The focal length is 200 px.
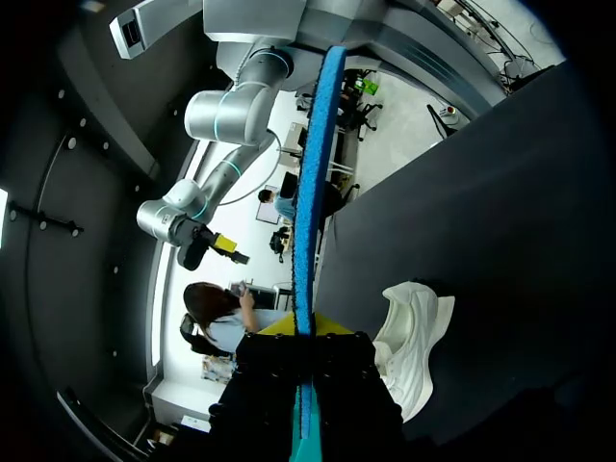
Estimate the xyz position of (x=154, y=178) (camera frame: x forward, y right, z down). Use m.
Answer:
(2.355, -2.289, -0.869)

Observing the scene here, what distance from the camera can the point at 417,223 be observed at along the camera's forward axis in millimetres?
408

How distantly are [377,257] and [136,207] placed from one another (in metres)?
3.37

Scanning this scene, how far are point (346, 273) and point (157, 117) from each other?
344.5 cm

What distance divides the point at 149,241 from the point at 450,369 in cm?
341.6

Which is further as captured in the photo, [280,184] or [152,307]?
[280,184]

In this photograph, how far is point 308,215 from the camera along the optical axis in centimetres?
6.8

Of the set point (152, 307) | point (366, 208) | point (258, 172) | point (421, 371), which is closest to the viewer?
point (421, 371)

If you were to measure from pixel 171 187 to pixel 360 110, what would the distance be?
3279 mm

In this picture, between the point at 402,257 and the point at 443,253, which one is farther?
the point at 402,257

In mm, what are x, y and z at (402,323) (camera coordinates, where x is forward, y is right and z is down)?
(303, 169, 153)

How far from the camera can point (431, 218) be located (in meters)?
0.36

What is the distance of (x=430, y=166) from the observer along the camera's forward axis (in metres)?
0.39

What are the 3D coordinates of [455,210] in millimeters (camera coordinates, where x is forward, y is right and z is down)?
(300, 277, -48)

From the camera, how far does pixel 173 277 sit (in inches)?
109.98

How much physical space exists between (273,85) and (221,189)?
38.7cm

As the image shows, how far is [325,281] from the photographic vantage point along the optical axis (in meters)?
0.90

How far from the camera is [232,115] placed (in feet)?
1.07

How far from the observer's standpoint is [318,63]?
400 mm

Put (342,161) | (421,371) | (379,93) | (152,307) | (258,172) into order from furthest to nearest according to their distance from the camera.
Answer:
1. (342,161)
2. (258,172)
3. (379,93)
4. (152,307)
5. (421,371)

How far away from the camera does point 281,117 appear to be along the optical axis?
3.52 m

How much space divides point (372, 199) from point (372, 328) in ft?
1.34

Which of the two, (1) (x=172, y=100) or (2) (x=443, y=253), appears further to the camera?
(1) (x=172, y=100)
